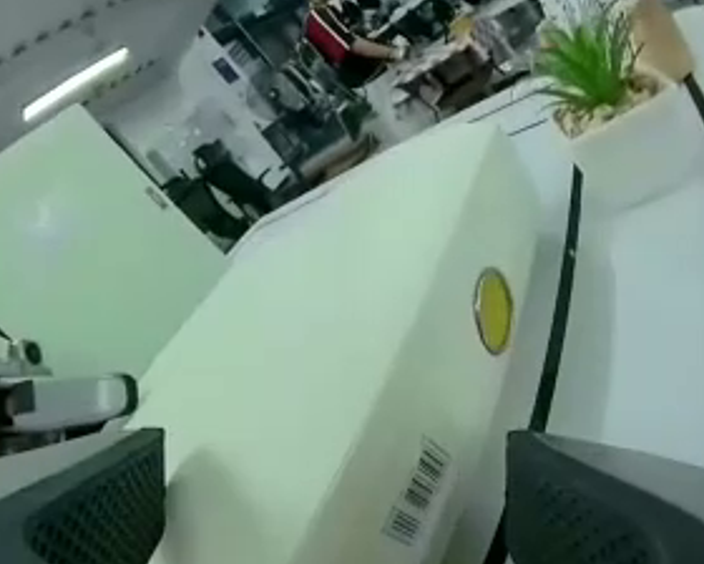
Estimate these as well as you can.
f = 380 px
The distance from the camera to the upright box at (54, 230) is 355 millimetres.
Weighing the spot at pixel (662, 187) against the spot at pixel (111, 389) for camera distance, the nearer is the spot at pixel (662, 187).
Measured point to point, the spot at pixel (541, 101) and the spot at pixel (111, 389) are 391 millimetres apart.
From the look of it, the spot at pixel (81, 245) is 374 millimetres from the camera.
The actual distance between the spot at pixel (639, 172) and the spot at pixel (81, 245) is close to 493 millimetres.
In the comparison between the spot at pixel (639, 172) and the spot at pixel (584, 409), the closer to the camera is the spot at pixel (584, 409).
The straight-line distance between the spot at pixel (584, 409) and the upright box at (54, 230) is 486 millimetres.
Checking the spot at pixel (541, 101) against the spot at pixel (665, 333), the farther from the camera turns out to be the spot at pixel (541, 101).
